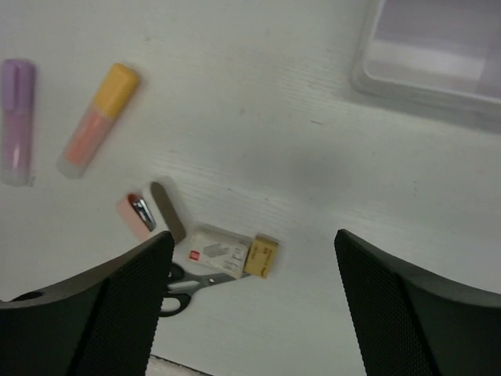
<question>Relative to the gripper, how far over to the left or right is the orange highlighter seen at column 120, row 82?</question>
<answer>Left: 11.1 centimetres.</answer>
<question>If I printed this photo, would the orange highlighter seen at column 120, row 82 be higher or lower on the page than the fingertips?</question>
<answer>Higher.</answer>
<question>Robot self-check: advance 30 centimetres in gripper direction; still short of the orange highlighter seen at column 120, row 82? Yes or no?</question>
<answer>No.</answer>
